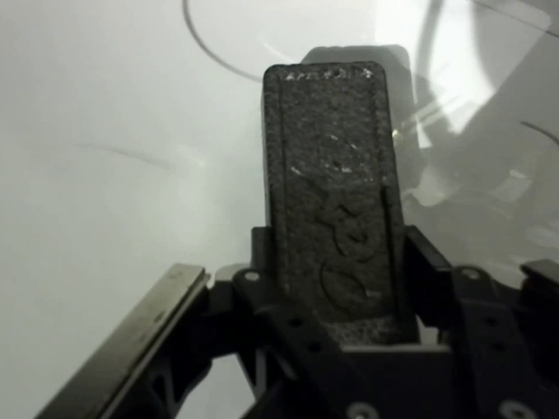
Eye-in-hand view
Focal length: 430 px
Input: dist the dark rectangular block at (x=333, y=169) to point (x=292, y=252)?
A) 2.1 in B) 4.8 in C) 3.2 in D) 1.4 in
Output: D
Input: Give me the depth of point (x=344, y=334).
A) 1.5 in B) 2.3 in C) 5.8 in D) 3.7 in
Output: C
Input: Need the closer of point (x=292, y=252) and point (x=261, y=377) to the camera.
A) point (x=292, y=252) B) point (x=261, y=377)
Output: B
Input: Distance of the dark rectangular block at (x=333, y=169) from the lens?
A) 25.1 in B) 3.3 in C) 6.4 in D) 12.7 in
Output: C
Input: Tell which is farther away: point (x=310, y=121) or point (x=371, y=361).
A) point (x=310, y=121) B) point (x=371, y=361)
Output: A
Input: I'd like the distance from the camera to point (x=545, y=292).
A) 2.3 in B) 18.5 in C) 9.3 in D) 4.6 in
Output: D
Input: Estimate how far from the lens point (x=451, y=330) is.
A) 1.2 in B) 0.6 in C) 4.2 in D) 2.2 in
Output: C
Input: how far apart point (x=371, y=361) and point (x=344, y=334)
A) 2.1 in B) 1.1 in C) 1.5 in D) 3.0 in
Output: A
